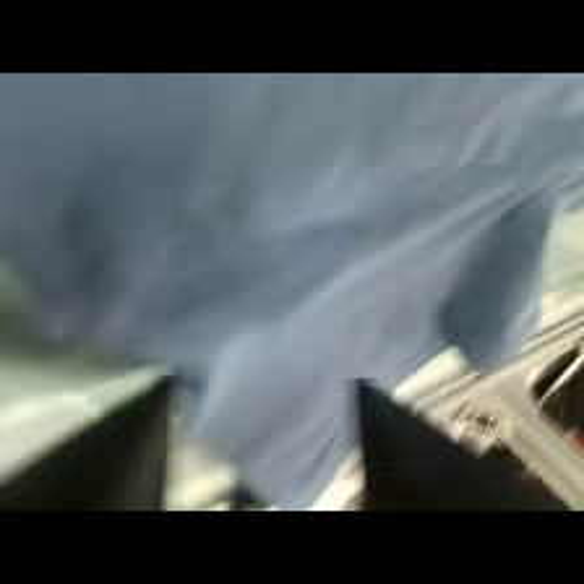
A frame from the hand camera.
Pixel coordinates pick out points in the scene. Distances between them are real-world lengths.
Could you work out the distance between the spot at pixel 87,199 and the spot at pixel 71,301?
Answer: 1.1 inches
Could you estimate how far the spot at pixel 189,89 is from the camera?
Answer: 5.0 inches
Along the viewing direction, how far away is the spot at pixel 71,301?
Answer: 5.7 inches
